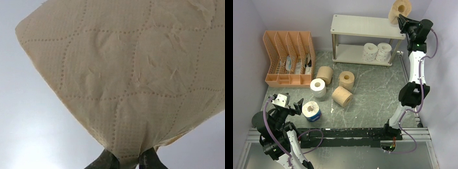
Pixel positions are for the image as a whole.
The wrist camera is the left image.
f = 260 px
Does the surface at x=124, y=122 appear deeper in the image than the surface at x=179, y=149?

no

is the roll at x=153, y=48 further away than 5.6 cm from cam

yes

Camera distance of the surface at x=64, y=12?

11.4 cm

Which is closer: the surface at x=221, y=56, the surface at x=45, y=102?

the surface at x=221, y=56

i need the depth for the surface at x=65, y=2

11.6 cm

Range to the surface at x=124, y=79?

10.6 cm

